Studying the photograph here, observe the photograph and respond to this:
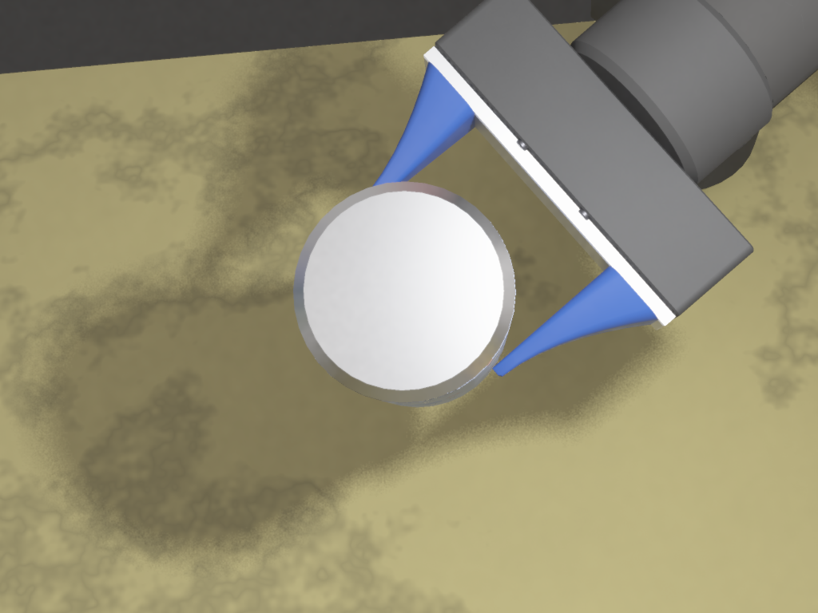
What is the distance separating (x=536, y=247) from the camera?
30.53 inches

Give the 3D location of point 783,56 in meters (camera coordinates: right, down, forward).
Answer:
(0.132, -0.088, 0.470)

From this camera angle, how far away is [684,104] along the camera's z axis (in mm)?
461

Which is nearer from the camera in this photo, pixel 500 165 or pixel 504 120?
pixel 504 120

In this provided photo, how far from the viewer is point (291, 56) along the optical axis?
0.854 meters

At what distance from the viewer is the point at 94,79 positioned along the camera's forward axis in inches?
33.28

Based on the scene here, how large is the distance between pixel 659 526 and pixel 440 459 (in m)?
0.119

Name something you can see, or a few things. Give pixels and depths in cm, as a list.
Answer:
- can [405, 294]: 43.8 cm

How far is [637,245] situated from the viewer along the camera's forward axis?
0.476m

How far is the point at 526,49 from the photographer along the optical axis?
1.591ft

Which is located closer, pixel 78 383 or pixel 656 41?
pixel 656 41

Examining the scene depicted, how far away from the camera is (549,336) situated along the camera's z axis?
48.3 cm

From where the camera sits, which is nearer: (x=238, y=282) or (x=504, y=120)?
(x=504, y=120)

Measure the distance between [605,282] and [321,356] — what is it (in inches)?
4.27

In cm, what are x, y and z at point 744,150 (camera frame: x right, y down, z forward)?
(19.7, -9.2, 78.2)

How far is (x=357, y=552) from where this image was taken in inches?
26.71

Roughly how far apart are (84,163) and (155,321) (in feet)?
0.410
